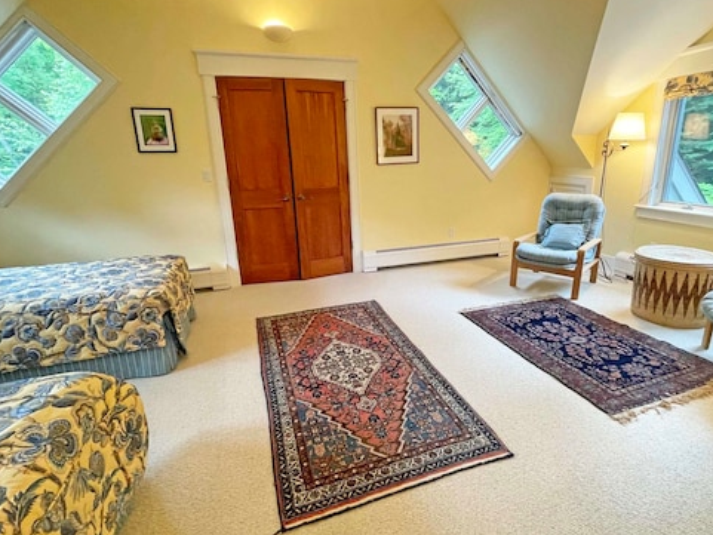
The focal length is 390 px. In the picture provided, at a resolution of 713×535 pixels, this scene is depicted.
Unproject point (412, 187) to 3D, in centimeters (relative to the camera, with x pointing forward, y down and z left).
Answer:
(443, -92, -67)

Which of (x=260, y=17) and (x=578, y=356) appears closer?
(x=578, y=356)

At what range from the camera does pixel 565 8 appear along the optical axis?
9.34 feet

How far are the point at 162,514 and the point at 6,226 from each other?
328cm

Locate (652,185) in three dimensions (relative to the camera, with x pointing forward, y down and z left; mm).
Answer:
(3689, -828, -3025)

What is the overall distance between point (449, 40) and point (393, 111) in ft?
3.26

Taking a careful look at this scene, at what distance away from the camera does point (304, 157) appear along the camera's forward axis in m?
4.00

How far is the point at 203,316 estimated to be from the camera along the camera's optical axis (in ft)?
11.5

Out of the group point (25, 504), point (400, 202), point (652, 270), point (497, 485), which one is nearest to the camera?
point (25, 504)

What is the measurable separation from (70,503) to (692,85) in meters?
4.82

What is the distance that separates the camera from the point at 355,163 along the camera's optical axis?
417 cm

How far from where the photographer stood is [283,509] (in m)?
1.58

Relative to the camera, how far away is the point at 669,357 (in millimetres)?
2383

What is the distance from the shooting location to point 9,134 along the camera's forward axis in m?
3.56

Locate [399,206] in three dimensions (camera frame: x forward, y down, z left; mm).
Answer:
(4439, -699, -519)

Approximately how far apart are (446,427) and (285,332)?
1.55m

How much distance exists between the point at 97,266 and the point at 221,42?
2216mm

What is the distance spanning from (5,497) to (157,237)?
319 cm

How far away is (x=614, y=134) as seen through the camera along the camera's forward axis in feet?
12.0

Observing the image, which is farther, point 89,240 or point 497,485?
point 89,240

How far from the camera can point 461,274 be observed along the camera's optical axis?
4250 millimetres

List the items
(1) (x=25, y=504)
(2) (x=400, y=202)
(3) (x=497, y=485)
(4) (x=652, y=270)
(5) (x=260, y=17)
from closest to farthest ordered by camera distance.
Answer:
(1) (x=25, y=504)
(3) (x=497, y=485)
(4) (x=652, y=270)
(5) (x=260, y=17)
(2) (x=400, y=202)

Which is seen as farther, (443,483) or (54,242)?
(54,242)
